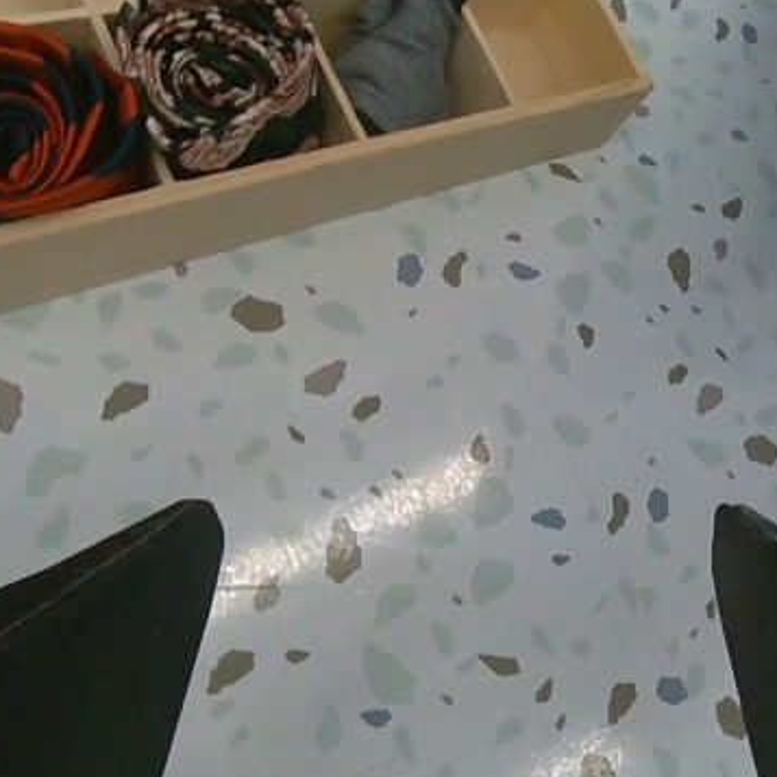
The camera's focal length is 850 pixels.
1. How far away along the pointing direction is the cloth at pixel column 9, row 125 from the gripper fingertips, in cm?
about 18 centimeters
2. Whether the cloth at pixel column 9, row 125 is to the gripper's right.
nope
